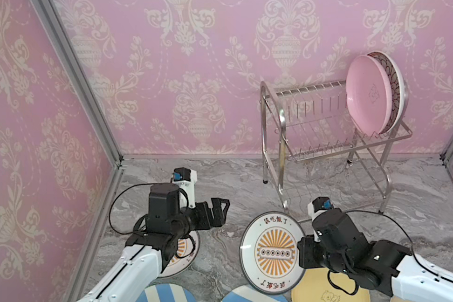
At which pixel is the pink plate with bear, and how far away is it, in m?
(363, 86), 0.889 m
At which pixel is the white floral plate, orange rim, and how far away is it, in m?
(398, 82), 0.767 m
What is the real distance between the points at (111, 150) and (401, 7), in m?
1.008
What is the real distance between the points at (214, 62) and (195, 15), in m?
0.138
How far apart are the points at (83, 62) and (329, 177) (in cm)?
83.2
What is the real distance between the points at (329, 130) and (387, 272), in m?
0.714
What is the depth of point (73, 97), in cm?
103.4
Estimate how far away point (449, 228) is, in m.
1.049
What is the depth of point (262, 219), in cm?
87.7
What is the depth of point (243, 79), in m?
1.037
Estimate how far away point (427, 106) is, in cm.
111.2
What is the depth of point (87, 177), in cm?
108.5
